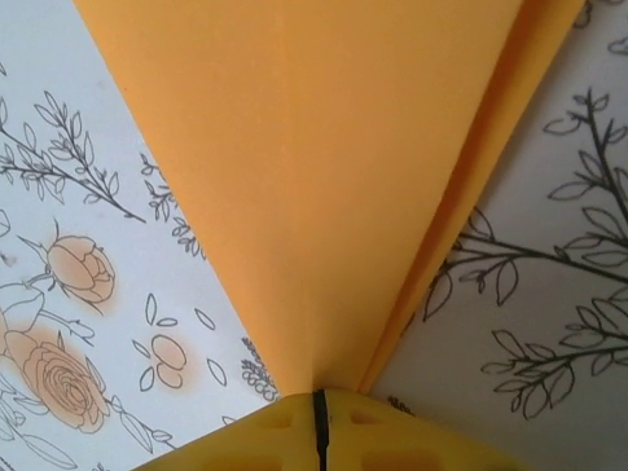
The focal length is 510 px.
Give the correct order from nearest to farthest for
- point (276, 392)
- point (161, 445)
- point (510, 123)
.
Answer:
point (510, 123) → point (276, 392) → point (161, 445)

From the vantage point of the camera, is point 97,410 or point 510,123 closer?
point 510,123

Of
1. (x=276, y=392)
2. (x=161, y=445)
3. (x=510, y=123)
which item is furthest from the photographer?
(x=161, y=445)

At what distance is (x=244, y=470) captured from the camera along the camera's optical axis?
0.073m

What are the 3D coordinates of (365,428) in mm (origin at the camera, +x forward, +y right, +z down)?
(76, 8, 29)

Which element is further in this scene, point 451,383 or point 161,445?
point 161,445

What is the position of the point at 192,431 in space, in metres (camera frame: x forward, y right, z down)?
(0.113, -0.027, 0.044)

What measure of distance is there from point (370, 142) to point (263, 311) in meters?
0.037

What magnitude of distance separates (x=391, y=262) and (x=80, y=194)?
64 millimetres

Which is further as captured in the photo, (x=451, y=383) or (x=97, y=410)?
(x=97, y=410)

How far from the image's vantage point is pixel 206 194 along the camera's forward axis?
85mm

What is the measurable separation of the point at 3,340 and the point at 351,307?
103mm

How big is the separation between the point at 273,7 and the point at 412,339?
0.176 feet

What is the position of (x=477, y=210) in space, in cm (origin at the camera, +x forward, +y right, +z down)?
(6.9, 2.2, -0.3)

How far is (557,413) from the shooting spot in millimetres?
75

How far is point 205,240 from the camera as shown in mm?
89

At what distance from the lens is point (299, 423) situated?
0.078 meters

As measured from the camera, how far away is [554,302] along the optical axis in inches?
2.73

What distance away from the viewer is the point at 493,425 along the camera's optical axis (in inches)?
3.18

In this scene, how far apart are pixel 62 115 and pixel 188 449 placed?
0.212 ft

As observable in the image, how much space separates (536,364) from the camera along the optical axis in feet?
0.243

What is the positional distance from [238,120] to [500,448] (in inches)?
2.62

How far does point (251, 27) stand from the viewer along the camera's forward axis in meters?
0.070
